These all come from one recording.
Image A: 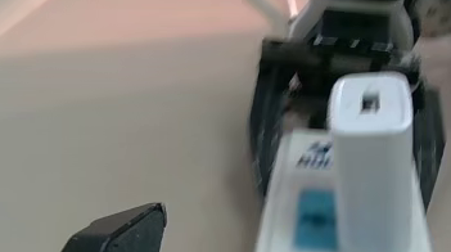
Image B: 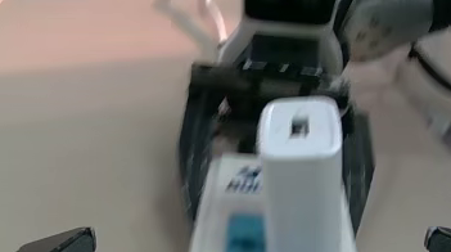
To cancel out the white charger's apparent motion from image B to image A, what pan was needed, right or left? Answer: right
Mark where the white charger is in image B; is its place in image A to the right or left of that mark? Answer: right
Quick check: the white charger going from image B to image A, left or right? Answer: right
